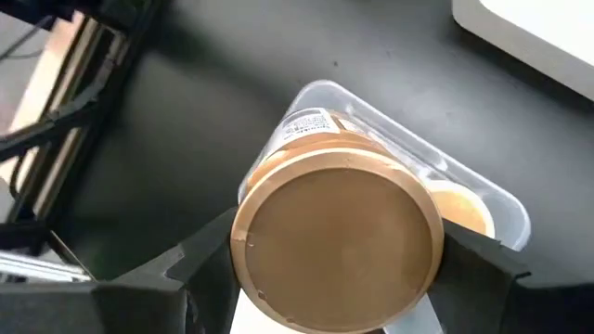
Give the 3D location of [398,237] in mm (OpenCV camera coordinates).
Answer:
(25, 18, 78)

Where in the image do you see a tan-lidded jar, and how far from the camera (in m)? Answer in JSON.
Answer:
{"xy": [336, 244], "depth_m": 0.078}

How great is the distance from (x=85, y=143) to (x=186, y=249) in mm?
483

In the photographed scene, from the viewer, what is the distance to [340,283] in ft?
0.26

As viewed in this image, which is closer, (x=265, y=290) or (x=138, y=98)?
(x=265, y=290)

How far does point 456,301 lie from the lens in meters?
0.08

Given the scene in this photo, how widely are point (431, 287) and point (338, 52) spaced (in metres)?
0.29

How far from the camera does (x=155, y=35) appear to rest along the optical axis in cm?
41.1

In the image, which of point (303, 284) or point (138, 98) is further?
point (138, 98)

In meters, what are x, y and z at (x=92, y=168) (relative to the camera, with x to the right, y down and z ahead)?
(-0.316, -0.001, 0.453)

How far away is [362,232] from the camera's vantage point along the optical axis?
77 mm

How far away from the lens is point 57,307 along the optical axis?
34 mm

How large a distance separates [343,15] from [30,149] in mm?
417

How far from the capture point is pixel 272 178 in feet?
0.23

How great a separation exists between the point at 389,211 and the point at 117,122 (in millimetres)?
468

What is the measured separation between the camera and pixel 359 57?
0.32m

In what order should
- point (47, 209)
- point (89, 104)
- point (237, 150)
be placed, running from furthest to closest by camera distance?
point (47, 209) → point (89, 104) → point (237, 150)

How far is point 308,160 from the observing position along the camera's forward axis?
0.227ft
